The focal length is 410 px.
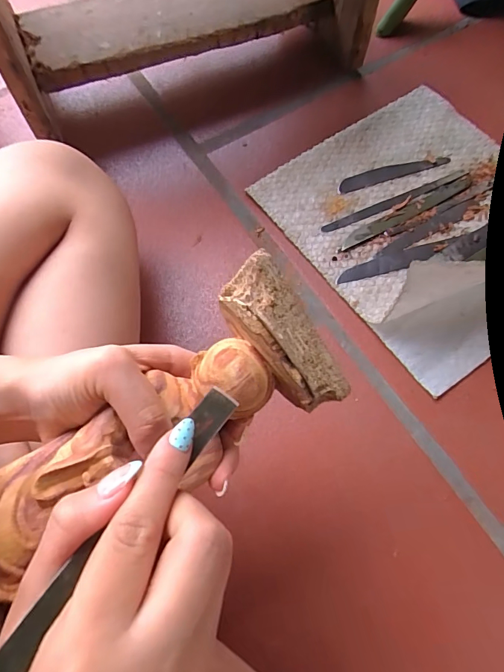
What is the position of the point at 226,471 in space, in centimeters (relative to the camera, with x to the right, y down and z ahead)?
(-1.4, 7.2, 21.9)

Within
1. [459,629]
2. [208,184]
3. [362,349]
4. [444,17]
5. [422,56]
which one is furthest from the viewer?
[444,17]

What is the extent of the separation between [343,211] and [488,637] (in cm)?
40.9

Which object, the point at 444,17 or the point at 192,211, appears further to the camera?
the point at 444,17

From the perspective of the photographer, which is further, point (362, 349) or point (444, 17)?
point (444, 17)

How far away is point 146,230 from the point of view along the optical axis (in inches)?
18.33

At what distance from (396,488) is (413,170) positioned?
365 mm

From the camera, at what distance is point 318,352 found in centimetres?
20.0

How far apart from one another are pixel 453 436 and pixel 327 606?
180 mm

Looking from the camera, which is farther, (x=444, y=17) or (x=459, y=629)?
(x=444, y=17)

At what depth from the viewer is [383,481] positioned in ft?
1.159

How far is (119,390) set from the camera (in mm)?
194

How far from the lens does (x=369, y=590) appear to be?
32.2 cm

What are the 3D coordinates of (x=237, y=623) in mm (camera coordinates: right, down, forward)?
(-12, 225, 320)

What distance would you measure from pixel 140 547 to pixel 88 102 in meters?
0.615

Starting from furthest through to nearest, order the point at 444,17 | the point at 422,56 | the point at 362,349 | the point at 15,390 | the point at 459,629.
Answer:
the point at 444,17
the point at 422,56
the point at 362,349
the point at 459,629
the point at 15,390

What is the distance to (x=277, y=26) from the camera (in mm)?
537

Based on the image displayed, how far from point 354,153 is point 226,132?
165 millimetres

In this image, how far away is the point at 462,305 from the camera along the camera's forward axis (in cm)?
41.7

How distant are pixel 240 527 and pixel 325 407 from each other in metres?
0.126

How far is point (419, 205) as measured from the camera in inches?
18.37

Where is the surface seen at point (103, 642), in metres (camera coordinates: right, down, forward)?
(-0.046, 0.095, 0.127)

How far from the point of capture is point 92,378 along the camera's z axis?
193 millimetres
